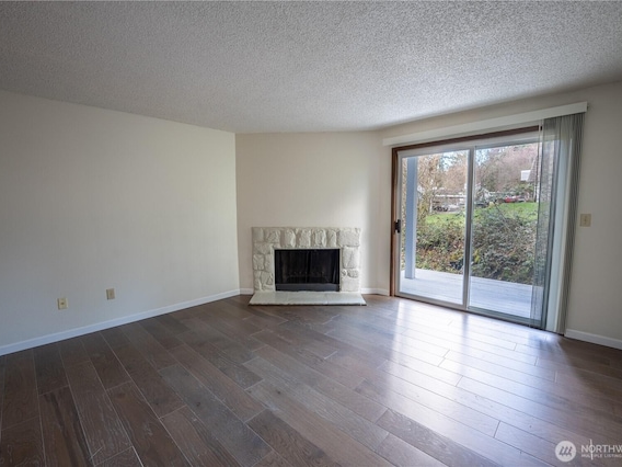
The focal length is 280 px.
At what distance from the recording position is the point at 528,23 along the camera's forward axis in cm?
166

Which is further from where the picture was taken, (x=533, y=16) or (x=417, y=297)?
(x=417, y=297)

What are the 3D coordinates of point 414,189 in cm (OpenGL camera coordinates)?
(140, 60, -383)

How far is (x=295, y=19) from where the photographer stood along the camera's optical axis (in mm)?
1590

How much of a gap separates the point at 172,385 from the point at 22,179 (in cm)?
230

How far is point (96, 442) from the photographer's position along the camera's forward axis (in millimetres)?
1512

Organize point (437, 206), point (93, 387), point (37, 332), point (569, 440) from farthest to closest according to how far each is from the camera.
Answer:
1. point (437, 206)
2. point (37, 332)
3. point (93, 387)
4. point (569, 440)

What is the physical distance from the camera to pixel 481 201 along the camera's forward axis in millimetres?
3260

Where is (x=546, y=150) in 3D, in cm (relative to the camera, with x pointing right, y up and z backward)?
(227, 80, -274)

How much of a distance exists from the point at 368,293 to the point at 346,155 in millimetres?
2039

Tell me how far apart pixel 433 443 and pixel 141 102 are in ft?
11.8

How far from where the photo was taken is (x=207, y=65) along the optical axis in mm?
2075

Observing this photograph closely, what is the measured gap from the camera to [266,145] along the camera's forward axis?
4015mm

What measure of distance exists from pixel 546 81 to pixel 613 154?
2.84 ft

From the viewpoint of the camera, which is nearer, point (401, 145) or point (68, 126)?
point (68, 126)

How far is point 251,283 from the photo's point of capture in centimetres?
418

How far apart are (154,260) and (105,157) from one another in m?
1.23

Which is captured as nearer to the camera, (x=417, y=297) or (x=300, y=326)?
(x=300, y=326)

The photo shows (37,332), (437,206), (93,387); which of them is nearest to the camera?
(93,387)

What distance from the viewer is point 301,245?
13.3ft

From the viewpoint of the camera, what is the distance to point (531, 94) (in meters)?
2.70

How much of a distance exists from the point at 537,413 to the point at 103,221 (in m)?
3.98

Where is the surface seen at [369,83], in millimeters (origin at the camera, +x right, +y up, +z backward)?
(504, 1294, -2428)
